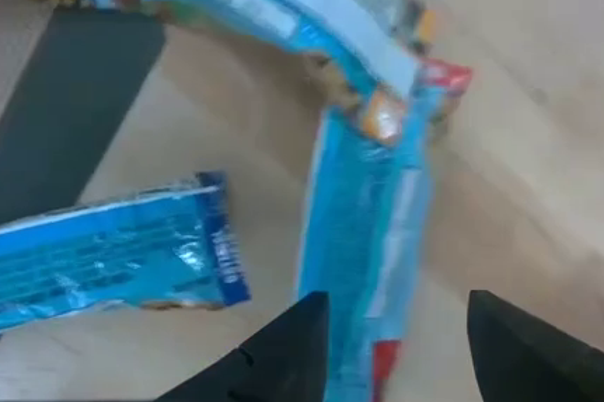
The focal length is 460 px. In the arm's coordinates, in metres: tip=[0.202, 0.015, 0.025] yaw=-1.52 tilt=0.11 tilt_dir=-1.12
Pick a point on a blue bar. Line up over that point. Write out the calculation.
Blue bar: pixel (352, 313)
Going straight down, the gripper lands at: (385, 269)
Error right in the picture ≈ -0.011 m
Error up in the picture ≈ -0.012 m
Picture right, in the arm's axes = (cos(yaw), sin(yaw)) = (cos(-1.52), sin(-1.52)) = (0.051, -0.999)
Picture up, in the arm's axes = (-sin(yaw), cos(yaw)) = (0.999, 0.051)
Move = error right * picture right + error up * picture up = -0.011 * (0.051, -0.999) + (-0.012) * (0.999, 0.051) = (-0.013, 0.010) m
Target = tip + move = (0.202, 0.015) + (-0.013, 0.010) = (0.189, 0.025) m
Length of the move = sqrt((-0.013)^2 + 0.010^2) = 0.016 m
Lined up already (within 0.02 m)? 0.016 < 0.02, so yes
